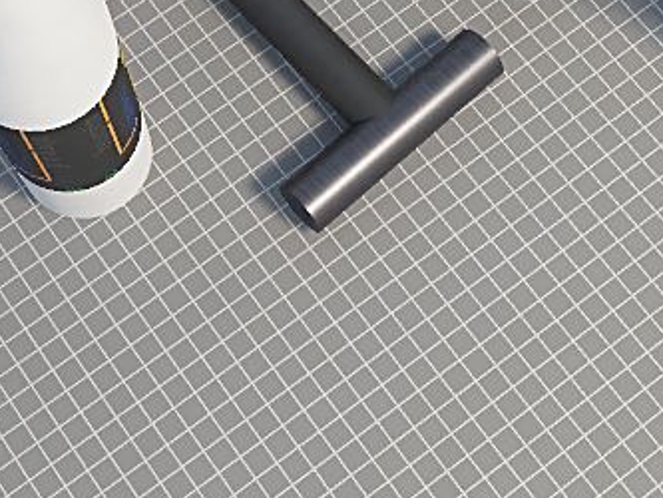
How far does the bottle at (x=30, y=42) lie from the point of view of this shot?
Answer: 426 millimetres
Find the depth of the surface at (x=132, y=421).
Answer: 562 millimetres
Give the depth of the surface at (x=154, y=50) relative to the camera.
Answer: 605 millimetres
Camera-to-surface at (x=106, y=158) range?
Answer: 525 millimetres
Tell me the distance between the surface at (x=154, y=50) and the bottle at (x=30, y=42).
Answer: 181 millimetres
Camera-wise, the surface at (x=86, y=124) or the surface at (x=245, y=138), which is closer?
Answer: the surface at (x=86, y=124)
How long would a straight line from the surface at (x=245, y=138) to the surface at (x=86, y=124) be?
Answer: 123 millimetres
